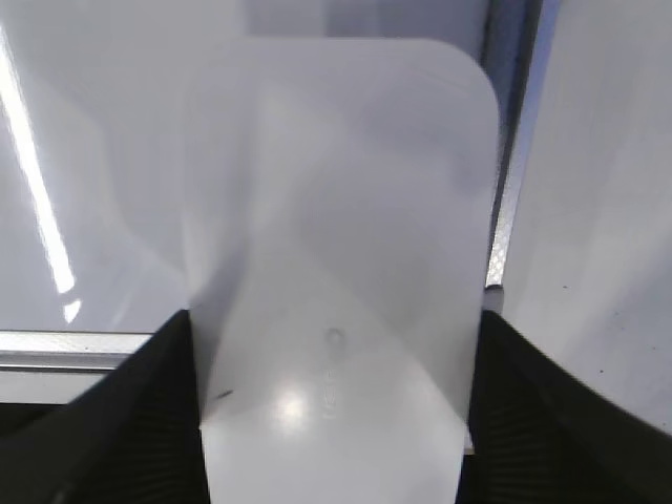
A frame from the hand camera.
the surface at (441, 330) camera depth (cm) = 10.6
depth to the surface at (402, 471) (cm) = 11.9
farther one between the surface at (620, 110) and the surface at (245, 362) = surface at (620, 110)
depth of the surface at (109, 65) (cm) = 16.1
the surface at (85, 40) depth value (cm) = 15.7
